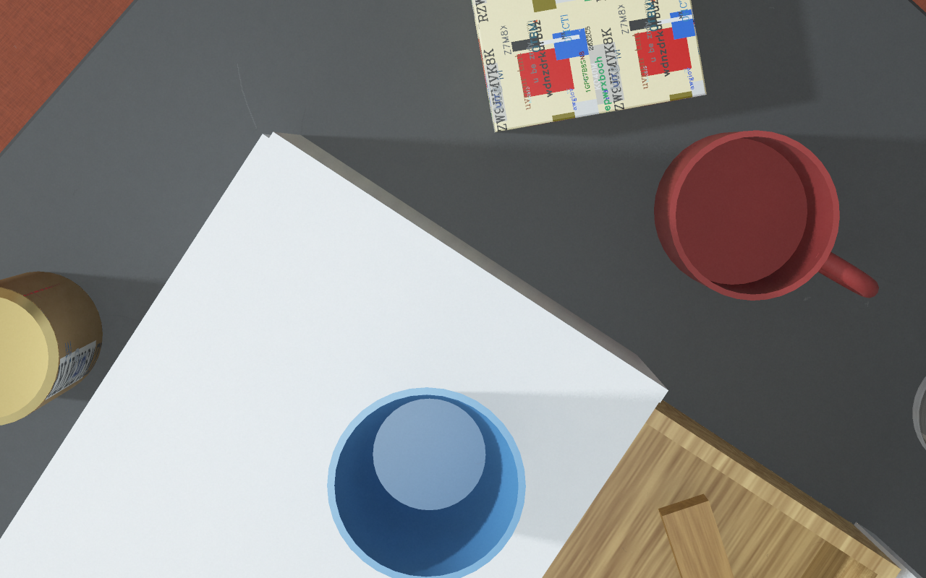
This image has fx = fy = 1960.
The spot at 667,407 lies at roughly 98.9 cm from the camera.
The cup seen at 426,485 lies at roughly 88.1 cm from the camera.
Measured in 3D, the distance from the mug seen at 752,217 to the spot at 636,95 is 9.7 cm.
